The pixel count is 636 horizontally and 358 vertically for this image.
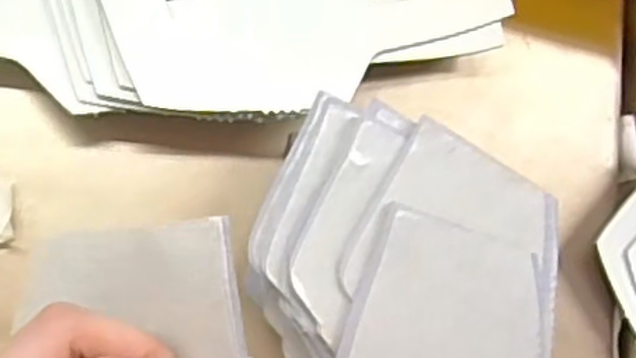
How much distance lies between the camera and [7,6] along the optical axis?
0.336 m

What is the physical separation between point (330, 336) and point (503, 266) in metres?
0.080

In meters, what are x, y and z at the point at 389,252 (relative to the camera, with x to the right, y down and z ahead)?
(0.028, 0.030, 0.339)

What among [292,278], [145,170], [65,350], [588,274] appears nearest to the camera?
[65,350]

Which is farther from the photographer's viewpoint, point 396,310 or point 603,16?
point 603,16

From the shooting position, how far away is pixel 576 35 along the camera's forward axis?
17.19 inches

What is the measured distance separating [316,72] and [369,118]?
33mm

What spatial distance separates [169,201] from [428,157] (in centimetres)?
11.6

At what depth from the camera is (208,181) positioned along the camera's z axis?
372 millimetres

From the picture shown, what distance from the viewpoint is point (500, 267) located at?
356mm

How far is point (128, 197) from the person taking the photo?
0.363 metres

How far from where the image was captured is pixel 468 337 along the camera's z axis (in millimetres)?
353

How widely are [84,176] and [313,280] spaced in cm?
11.5

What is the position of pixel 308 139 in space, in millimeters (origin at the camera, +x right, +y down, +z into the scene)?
(-5, -16, 346)

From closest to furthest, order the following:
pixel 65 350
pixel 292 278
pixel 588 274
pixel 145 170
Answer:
pixel 65 350 → pixel 292 278 → pixel 145 170 → pixel 588 274

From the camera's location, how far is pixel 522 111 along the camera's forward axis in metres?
0.420

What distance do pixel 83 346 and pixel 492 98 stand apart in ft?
0.867

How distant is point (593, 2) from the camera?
0.441 meters

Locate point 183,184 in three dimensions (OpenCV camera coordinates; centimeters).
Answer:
(-6.2, 0.3, 37.0)

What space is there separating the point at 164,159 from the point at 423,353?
142 millimetres

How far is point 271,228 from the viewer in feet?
1.098

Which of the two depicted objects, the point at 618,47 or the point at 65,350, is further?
the point at 618,47

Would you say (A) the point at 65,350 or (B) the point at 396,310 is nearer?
(A) the point at 65,350
